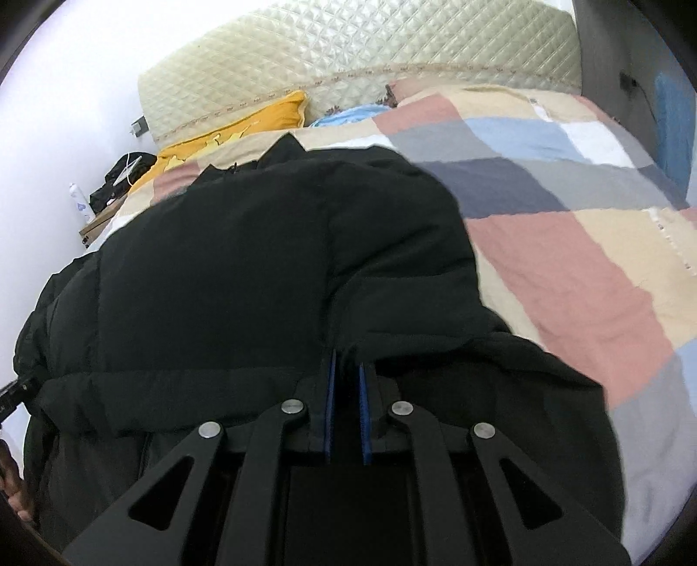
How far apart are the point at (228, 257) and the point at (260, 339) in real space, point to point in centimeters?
4.5
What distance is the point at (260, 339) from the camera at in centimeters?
12.6
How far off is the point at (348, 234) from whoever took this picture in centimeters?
14.0
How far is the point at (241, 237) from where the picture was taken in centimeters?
13.1
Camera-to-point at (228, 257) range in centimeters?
12.8
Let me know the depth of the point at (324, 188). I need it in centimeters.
14.5
